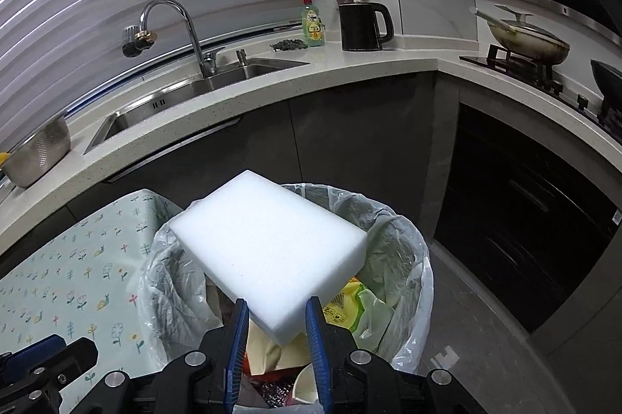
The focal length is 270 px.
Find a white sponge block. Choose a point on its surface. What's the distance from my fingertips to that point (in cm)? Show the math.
Where the fingertips would meet: at (279, 316), depth ≈ 12.9 cm
White sponge block: at (270, 248), depth ≈ 13.5 cm
Ahead = object depth - fingertip depth = 13.5 - 12.9 = 0.6 cm
Right of the fingertips ≈ -0.5 cm
Down from the fingertips ≈ -3.3 cm
Straight-line distance = √(ahead² + right² + down²) = √(0.6² + (-0.5)² + (-3.3)²) = 3.4 cm
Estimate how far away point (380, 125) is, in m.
0.639
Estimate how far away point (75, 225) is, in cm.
38.5
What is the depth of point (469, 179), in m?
0.700
